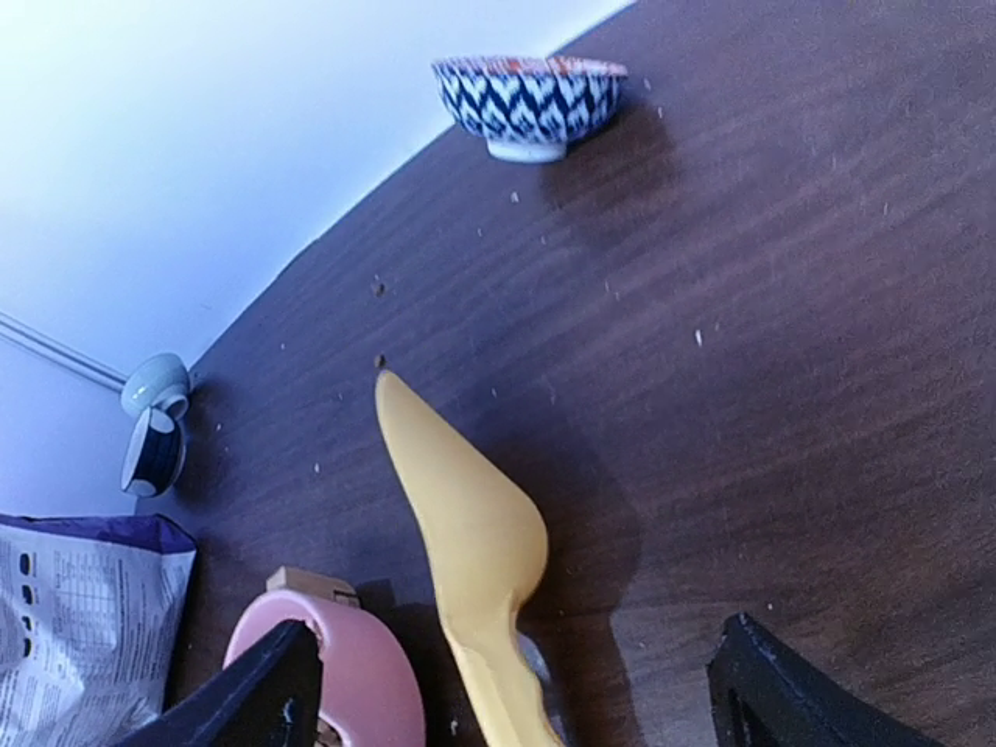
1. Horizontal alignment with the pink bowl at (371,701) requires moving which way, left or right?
left
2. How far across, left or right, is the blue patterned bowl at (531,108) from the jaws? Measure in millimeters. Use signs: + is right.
11
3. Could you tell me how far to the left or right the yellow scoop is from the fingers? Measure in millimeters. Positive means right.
-9
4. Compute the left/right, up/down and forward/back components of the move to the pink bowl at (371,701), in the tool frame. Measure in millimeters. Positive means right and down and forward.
-54, 99, 44
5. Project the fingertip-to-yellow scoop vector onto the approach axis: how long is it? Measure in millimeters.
73
